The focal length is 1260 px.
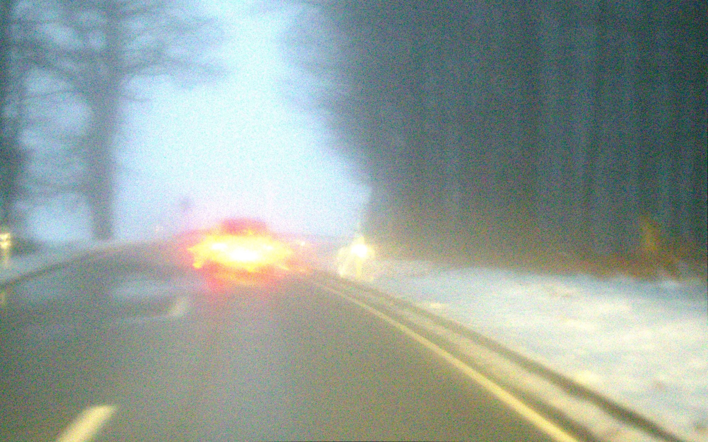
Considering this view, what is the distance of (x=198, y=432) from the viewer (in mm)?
8692

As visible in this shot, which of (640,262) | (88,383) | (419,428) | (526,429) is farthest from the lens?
(640,262)

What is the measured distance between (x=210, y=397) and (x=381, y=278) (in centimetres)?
1765

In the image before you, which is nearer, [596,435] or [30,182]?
[596,435]

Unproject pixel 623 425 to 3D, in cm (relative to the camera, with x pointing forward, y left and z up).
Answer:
(932, -200, -153)

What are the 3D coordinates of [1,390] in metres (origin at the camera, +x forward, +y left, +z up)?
(10.52, 2.92, -1.44)

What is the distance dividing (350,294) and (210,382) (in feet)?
43.1

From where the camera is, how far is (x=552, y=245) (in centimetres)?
3296

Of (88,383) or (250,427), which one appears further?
(88,383)

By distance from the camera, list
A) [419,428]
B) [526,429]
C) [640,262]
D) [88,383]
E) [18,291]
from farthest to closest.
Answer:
1. [18,291]
2. [640,262]
3. [88,383]
4. [526,429]
5. [419,428]

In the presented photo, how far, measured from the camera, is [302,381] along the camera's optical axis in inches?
439

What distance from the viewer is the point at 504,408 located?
10.5m

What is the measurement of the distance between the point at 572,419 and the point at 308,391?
7.82 ft

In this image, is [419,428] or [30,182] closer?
[419,428]

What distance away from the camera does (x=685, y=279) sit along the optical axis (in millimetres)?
21109

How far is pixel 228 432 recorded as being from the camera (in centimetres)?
883

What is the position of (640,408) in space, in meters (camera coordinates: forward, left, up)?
(9.70, -2.22, -1.47)

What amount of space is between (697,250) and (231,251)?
10.9 metres

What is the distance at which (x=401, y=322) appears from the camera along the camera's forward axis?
1784 cm

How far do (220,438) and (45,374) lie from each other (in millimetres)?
3364

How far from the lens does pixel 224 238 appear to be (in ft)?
98.3

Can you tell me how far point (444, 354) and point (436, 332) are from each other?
3.68 metres

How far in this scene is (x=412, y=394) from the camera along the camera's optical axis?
10.7m
